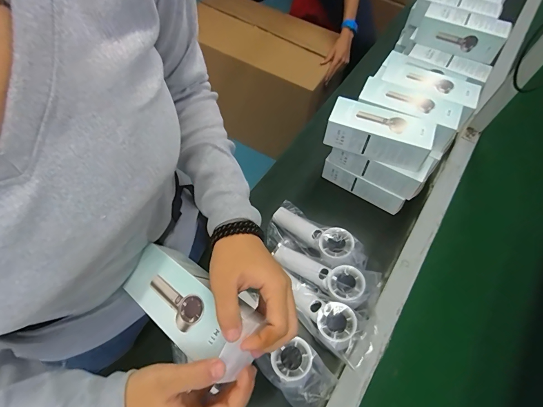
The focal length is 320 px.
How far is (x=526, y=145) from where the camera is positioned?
1141 millimetres

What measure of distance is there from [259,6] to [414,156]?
1184 mm

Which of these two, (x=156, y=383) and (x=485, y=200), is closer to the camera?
(x=156, y=383)

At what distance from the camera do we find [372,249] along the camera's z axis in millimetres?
604

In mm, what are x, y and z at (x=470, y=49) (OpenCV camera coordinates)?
(417, -324, 676)

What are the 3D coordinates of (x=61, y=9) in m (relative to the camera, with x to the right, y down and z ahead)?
(-0.110, -0.101, 0.169)

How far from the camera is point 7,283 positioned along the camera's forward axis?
188 mm

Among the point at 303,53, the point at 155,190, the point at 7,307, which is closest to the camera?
the point at 7,307

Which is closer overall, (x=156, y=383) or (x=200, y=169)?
(x=156, y=383)

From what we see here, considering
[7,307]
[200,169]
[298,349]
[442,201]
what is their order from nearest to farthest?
[7,307], [200,169], [298,349], [442,201]

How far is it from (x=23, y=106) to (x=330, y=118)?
423 mm

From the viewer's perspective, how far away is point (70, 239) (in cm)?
20.9

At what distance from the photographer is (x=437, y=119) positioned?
51.7cm

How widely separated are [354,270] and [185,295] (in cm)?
29.2

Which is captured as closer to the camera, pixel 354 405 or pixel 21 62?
pixel 21 62

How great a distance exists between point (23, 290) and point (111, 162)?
0.094 m

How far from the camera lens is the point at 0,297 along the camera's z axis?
0.190 m

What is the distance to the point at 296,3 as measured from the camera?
1.458m

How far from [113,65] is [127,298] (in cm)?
27.0

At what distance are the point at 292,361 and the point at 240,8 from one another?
141.0 cm

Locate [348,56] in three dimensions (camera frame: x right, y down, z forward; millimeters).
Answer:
(290, -553, 1215)

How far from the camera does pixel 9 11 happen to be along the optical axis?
0.155 metres

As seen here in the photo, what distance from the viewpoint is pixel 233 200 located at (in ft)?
1.078
